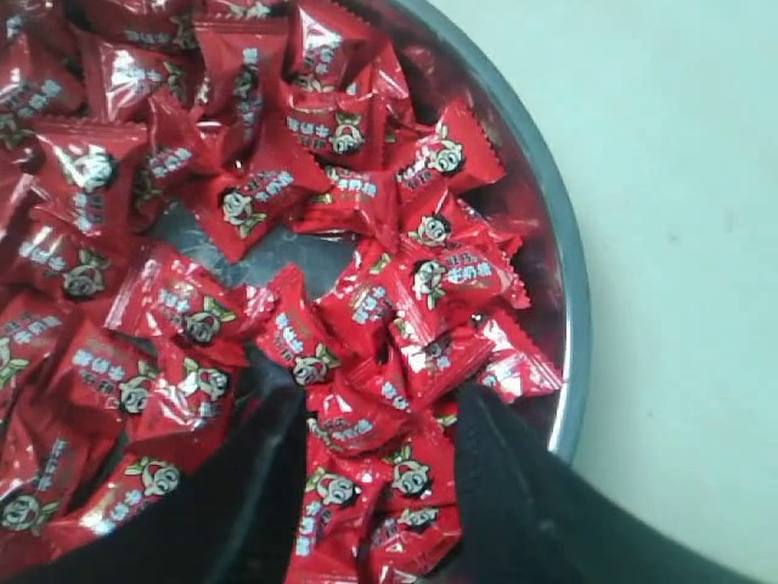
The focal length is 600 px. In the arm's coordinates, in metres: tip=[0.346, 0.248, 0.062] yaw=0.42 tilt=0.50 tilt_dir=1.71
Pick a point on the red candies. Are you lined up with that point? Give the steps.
Red candies: pixel (364, 304)
Spot straight below the gripper: (353, 399)
Gap right in the picture ≈ 0.005 m
Gap up in the picture ≈ 0.028 m
Picture right, in the arm's axes = (cos(yaw), sin(yaw)) = (cos(0.42), sin(0.42)) = (0.913, 0.408)
Picture up, in the arm's axes = (-sin(yaw), cos(yaw)) = (-0.408, 0.913)
Move = gap right × picture right + gap up × picture up = 0.005 × (0.913, 0.408) + 0.028 × (-0.408, 0.913) = (-0.007, 0.028) m
Target = tip + move = (0.346, 0.248) + (-0.007, 0.028) = (0.339, 0.276) m
Length of the move = √((-0.007)² + 0.028²) = 0.029 m
Lined up (within 0.02 m)? 0.029 ≥ 0.02, so no
